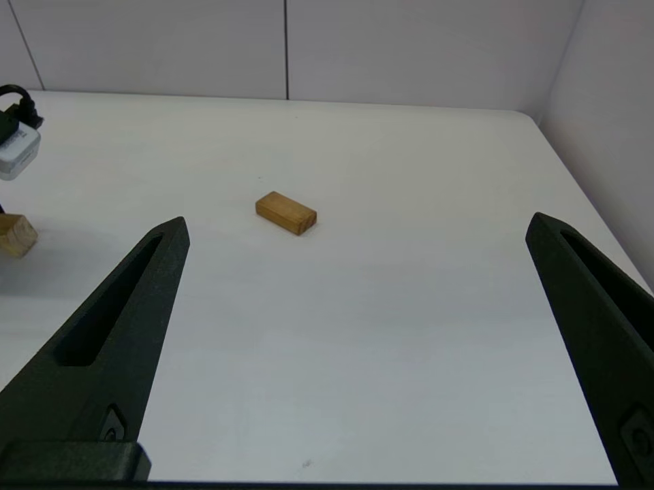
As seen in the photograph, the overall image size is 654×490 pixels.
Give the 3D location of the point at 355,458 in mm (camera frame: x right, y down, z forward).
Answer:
(18, 135, 274)

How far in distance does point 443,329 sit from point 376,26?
0.44 metres

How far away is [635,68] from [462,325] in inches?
14.48

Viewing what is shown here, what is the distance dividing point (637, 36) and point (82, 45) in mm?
701

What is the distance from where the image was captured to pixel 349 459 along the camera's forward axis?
0.897 feet

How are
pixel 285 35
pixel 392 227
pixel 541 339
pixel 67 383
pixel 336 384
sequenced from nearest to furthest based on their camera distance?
pixel 67 383, pixel 336 384, pixel 541 339, pixel 392 227, pixel 285 35

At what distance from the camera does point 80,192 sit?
46.2cm

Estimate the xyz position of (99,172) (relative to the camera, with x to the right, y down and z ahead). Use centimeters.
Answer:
(-27.1, -8.7, 49.5)

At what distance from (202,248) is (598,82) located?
20.42 inches

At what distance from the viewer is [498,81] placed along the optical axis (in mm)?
658

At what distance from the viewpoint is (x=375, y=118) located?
0.66 meters

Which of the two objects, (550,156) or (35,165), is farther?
(550,156)

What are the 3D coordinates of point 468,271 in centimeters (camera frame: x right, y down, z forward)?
(13.1, 2.5, 42.4)

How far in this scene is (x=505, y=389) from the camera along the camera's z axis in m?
0.33

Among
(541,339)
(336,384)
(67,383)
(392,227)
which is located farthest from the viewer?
(392,227)

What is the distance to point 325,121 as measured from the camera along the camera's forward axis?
640 mm

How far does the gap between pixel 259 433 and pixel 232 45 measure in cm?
53.0

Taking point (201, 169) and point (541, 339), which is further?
point (201, 169)

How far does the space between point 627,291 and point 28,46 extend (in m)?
0.77

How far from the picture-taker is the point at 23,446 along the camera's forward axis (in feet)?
0.18

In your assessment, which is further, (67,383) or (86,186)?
(86,186)

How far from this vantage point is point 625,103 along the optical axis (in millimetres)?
517

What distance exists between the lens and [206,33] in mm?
594
